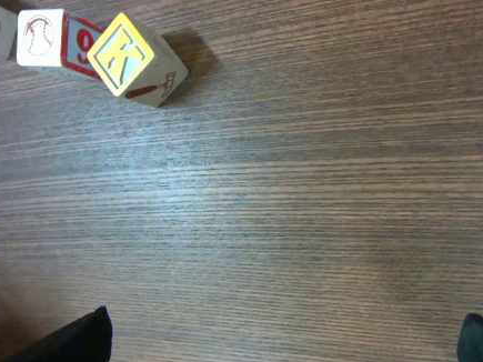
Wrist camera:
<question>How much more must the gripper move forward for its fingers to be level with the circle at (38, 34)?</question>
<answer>5.2in</answer>
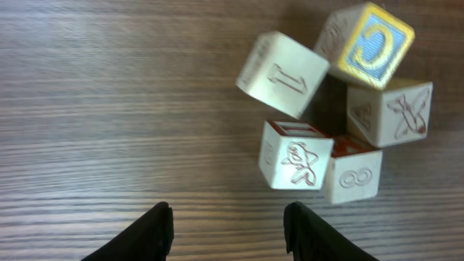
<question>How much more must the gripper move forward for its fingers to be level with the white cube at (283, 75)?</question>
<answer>1.4in</answer>
